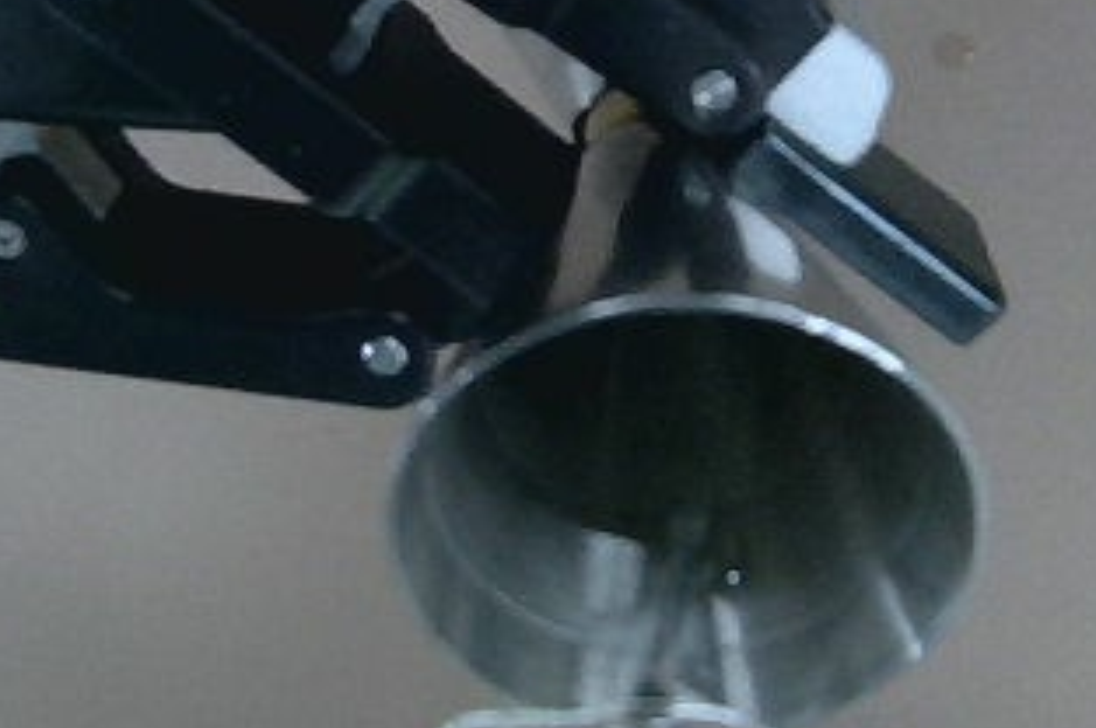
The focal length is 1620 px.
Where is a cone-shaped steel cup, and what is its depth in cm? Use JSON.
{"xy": [558, 519], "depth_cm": 16.1}
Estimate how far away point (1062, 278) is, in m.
0.393
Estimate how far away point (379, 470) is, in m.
0.451
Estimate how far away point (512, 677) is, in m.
0.150
